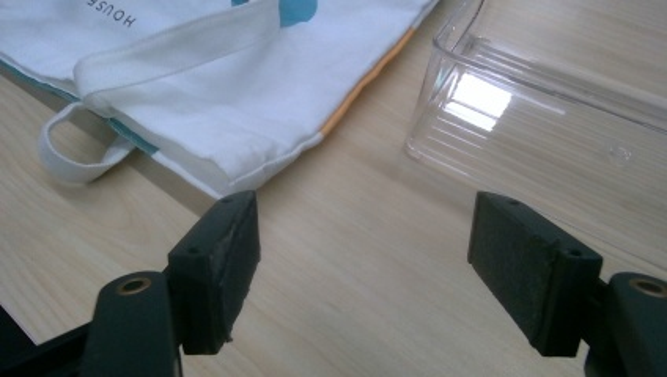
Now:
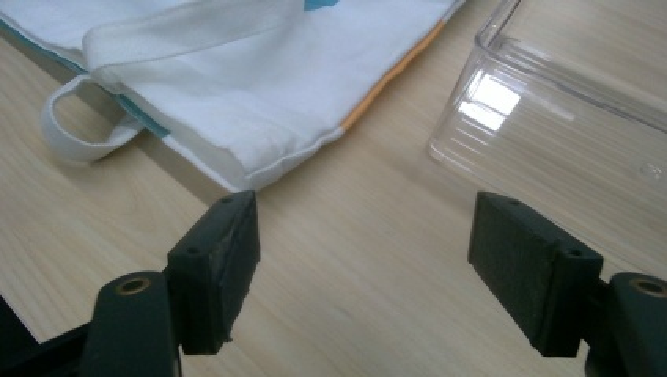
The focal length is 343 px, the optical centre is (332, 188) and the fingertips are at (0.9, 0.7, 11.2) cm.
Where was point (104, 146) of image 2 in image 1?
[98, 167]
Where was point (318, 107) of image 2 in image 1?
[298, 116]
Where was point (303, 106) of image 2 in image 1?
[283, 116]
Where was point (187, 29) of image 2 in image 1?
[170, 52]
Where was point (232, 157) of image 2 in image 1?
[216, 167]
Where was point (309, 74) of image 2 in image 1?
[286, 85]
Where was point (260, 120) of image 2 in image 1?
[242, 131]
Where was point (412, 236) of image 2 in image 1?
[396, 231]
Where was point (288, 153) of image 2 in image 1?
[270, 159]
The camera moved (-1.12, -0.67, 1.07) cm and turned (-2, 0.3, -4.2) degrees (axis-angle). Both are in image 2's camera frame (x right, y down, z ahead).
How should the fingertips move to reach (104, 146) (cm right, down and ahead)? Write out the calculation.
Match in image 1: (98, 167)
Lens distortion: small
With the camera's turn undone = (98, 167) rotated by (2, -0.3, 4.2) degrees = (97, 138)
Disparity in y = 138 - 146 = -8 px, too small to triangulate
Depth ≈ 18.7 cm
Right of the camera ≈ -12.6 cm
Down from the camera ≈ -2.3 cm
Offset = (right, down, depth) - fingertips = (-12.6, -2.3, 18.7) - (0.9, 0.7, 11.2) = (-13.5, -3.0, 7.5) cm
If I closed now, would that point be between the fingertips? no
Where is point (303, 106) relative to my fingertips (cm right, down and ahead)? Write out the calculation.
Match in image 1: (283, 116)
Lens distortion: small
With the camera's turn undone = (283, 116) rotated by (2, -0.3, 4.2) degrees = (287, 100)
Disparity in x = 287 - 303 = -16 px
Pixels from centre = 287 - 332 = -45 px
Depth = (focal length × move right - pixels from centre × move ahead) / disparity = (343 × (-1.12) - (-45) × 1.07) / (-16) = (-384.16 - (-48.15)) / (-16) = -336.01 / (-16) = 21.0 cm
Right of the camera = (x - centre x) × depth / focal length = (303 - 332) × 21.0 / 343 = -1.8 cm
Down from the camera = (y - centre y) × depth / focal length = (106 - 188) × 21.0 / 343 = -5.0 cm
Offset = (right, down, depth) - fingertips = (-1.8, -5.0, 21.0) - (0.9, 0.7, 11.2) = (-2.7, -5.7, 9.8) cm
If I closed now, would that point be between the fingertips? no
